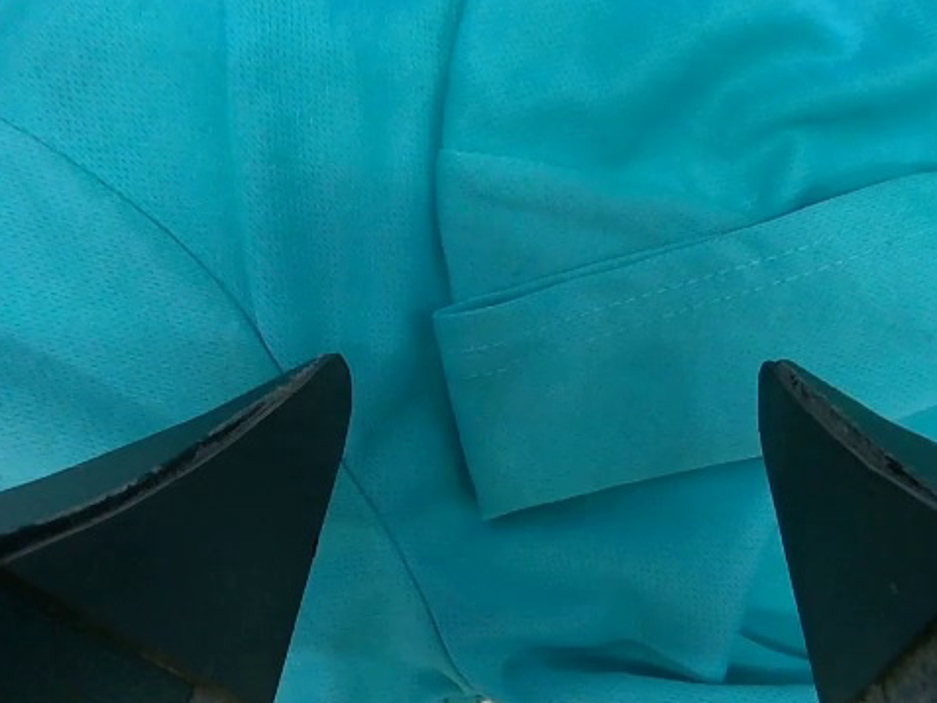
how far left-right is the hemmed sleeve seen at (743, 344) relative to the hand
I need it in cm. 4.4 centimeters right.
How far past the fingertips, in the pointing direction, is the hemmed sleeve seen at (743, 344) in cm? Approx. 2.8 centimeters.
